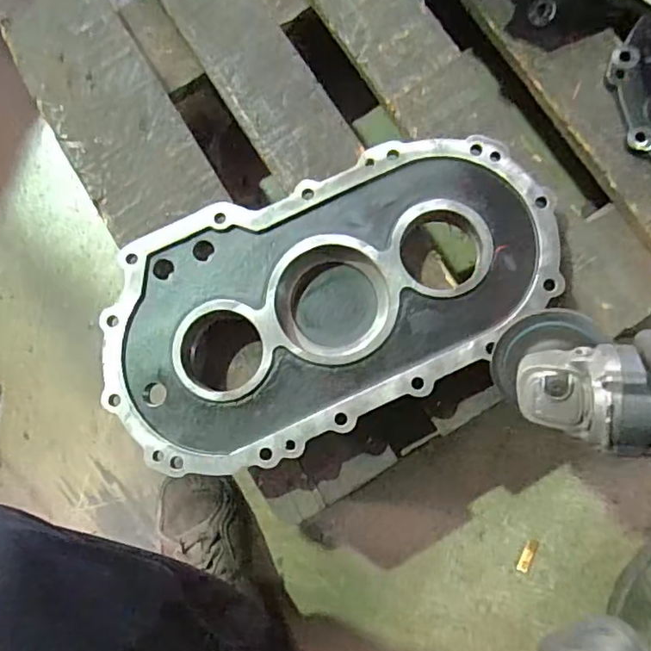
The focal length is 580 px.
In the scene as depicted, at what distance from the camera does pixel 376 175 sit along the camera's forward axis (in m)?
0.528

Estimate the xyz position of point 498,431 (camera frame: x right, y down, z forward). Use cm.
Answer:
(19.2, 11.8, 64.5)

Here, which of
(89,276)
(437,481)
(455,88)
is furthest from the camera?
(89,276)

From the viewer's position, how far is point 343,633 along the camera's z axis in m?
0.643

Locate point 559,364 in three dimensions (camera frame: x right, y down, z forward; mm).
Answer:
(168, 28, 415)

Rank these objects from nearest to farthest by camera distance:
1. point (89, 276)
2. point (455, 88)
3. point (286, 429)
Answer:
1. point (286, 429)
2. point (455, 88)
3. point (89, 276)

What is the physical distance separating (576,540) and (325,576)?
0.910ft

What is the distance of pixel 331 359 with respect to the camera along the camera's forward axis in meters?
0.504

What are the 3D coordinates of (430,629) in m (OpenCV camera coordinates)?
(0.115, 0.332, 0.632)

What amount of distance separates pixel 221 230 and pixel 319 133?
14.1 cm

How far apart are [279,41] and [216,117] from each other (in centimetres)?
14.8

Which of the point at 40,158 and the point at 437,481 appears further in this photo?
the point at 40,158

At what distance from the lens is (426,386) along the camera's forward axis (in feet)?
1.608

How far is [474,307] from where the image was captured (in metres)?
0.498

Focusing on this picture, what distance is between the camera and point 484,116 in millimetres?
550

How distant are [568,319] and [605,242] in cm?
11.8

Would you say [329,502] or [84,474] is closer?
[329,502]

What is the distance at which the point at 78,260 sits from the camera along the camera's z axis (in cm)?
73.4

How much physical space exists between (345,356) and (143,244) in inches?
8.34

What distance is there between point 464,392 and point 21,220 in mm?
601

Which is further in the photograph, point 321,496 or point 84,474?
point 84,474

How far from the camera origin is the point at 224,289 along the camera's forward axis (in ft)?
1.738

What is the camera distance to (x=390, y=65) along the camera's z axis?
22.53 inches
